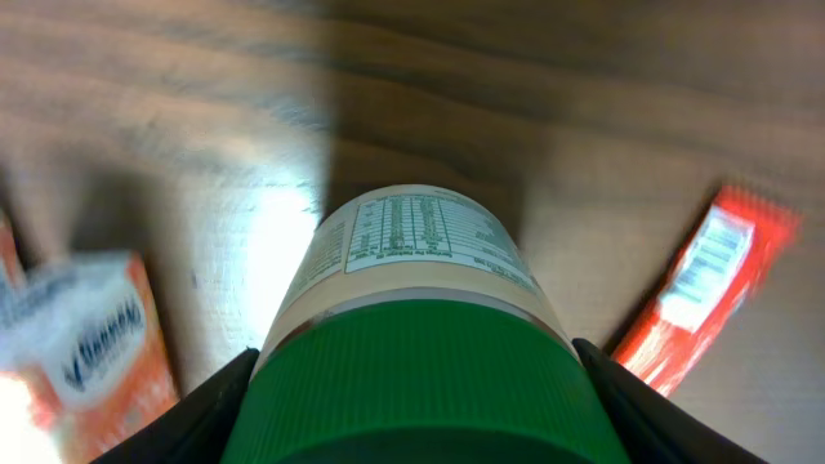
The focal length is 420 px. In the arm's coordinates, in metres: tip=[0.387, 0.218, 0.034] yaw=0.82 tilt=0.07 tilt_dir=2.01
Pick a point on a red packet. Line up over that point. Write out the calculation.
Red packet: at (737, 242)
Going straight down, the gripper lands at: (405, 289)
Gap right in the picture ≈ 0.100 m
Gap up in the picture ≈ 0.019 m
Picture right, in the arm's axes = (cos(yaw), sin(yaw)) = (cos(0.82), sin(0.82)) = (0.682, 0.731)
Picture up, in the arm's axes = (-sin(yaw), cos(yaw)) = (-0.731, 0.682)
Move = gap right × picture right + gap up × picture up = 0.100 × (0.682, 0.731) + 0.019 × (-0.731, 0.682) = (0.054, 0.086) m
Goal = tip + move = (0.387, 0.218) + (0.054, 0.086) = (0.441, 0.304) m
Distance to move = √(0.054² + 0.086²) = 0.102 m
Lined up before the move (within 0.02 m)? 0.102 ≥ 0.02, so no
